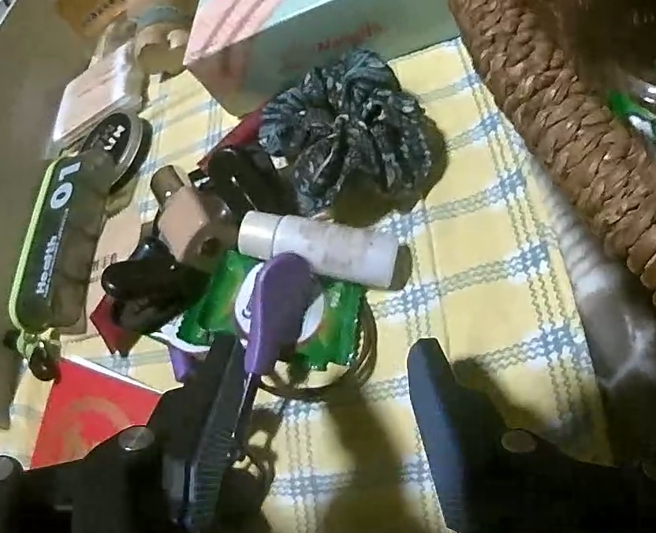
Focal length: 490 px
The spot at pixel 316,112 sits 0.18 m from the camera.
The camera sees the woven basket at pixel 572,139 at a depth of 0.09 m.
The spot at pixel 248,39 sits 0.20 m from the camera.
The straight-line distance between the spot at pixel 587,112 and the spot at pixel 248,39 is 0.16 m.
The distance from the camera to the spot at pixel 345,473 exceeds that to the spot at pixel 587,112 by 0.06 m.
The spot at pixel 544,39 sits 0.10 m from the camera.
From the camera's viewpoint, the farther of the spot at pixel 363,84 and the spot at pixel 515,40 is the spot at pixel 363,84.
The 3D distance between the spot at pixel 345,473 and the woven basket at pixel 572,139 comes to 0.12 m.
